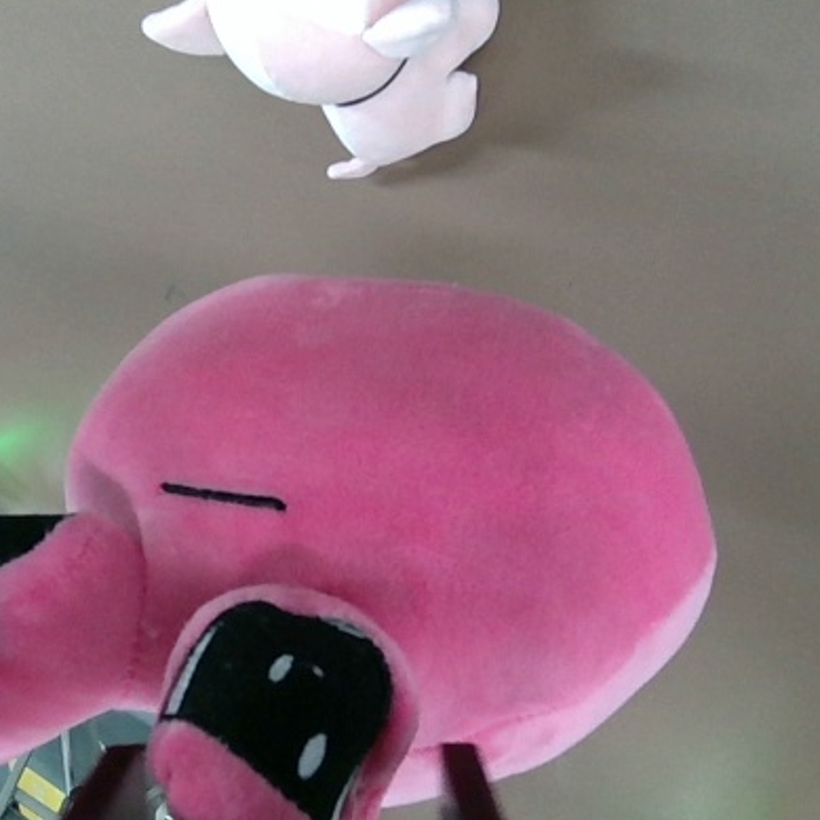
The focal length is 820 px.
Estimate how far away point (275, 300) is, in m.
0.202
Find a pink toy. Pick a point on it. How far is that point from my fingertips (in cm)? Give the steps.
Where the fingertips would meet: pixel (290, 778), depth ≈ 16.4 cm
Pink toy: pixel (388, 521), depth ≈ 17.5 cm
Forward = object depth - fingertip depth = 17.5 - 16.4 = 1.1 cm
Right of the fingertips ≈ 2.0 cm
Down from the fingertips ≈ -5.1 cm
Total distance = sqrt(forward^2 + right^2 + down^2) = sqrt(1.1^2 + 2.0^2 + (-5.1)^2) = 5.6 cm
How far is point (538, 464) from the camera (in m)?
0.178
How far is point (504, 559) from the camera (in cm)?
17.6
